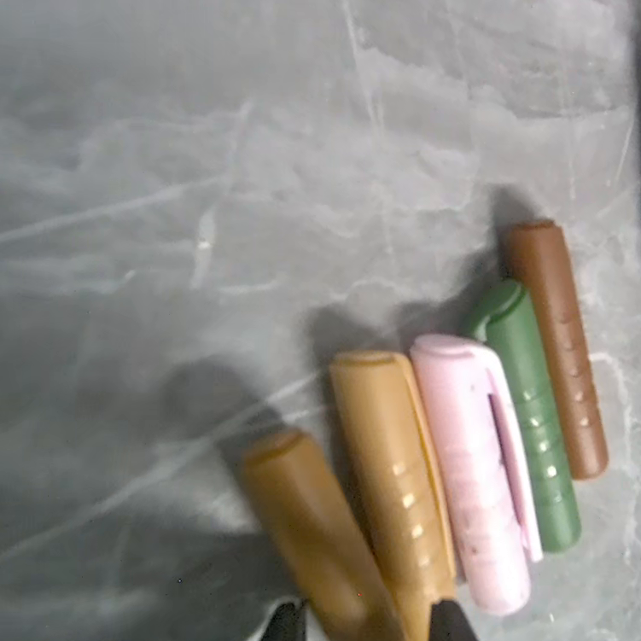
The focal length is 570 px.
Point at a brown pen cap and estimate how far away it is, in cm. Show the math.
Pixel: (538, 252)
Edges: (529, 222), (593, 477)
Span in the image = √((593 − 529)² + (477 − 222)²) = 263 px
Actual span ≈ 5.7 cm
Distance = focal length × actual span ÷ span in the image = 570 × 5.7 ÷ 263 = 12.4 cm
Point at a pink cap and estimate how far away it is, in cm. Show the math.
Pixel: (481, 465)
Edges: (452, 336), (517, 609)
Span in the image = √((517 − 452)² + (609 − 336)²) = 281 px
Actual span ≈ 5.7 cm
Distance = focal length × actual span ÷ span in the image = 570 × 5.7 ÷ 281 = 11.6 cm
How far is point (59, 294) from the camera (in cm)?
8.0
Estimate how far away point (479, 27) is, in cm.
11.6
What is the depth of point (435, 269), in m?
0.116
